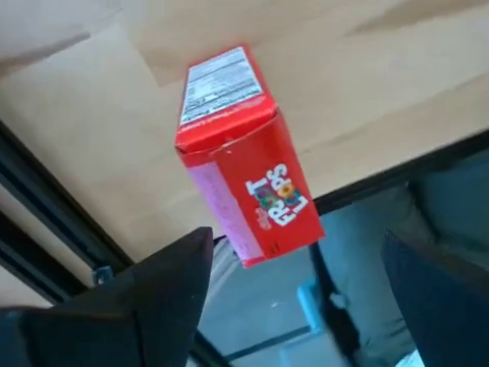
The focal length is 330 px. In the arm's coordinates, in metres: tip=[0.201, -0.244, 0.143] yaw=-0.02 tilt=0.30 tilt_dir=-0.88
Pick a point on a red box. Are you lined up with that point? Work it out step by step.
Red box: at (251, 153)
Where the gripper would land: (280, 187)
Offset right in the image ~ -0.011 m
Offset up in the image ~ 0.017 m
Image right, in the arm's axes = (cos(yaw), sin(yaw)) = (cos(-0.02), sin(-0.02)) = (1.000, -0.020)
Image up, in the arm's axes = (-sin(yaw), cos(yaw)) = (0.020, 1.000)
Move = offset right * image right + offset up * image up = -0.011 * (1.000, -0.020) + 0.017 * (0.020, 1.000) = (-0.011, 0.017) m
New position = tip + move = (0.201, -0.244) + (-0.011, 0.017) = (0.190, -0.227) m
Distance to move = sqrt((-0.011)**2 + 0.017**2) = 0.02025 m
Lined up (within 0.02 m)? 0.02025 >= 0.02, so no
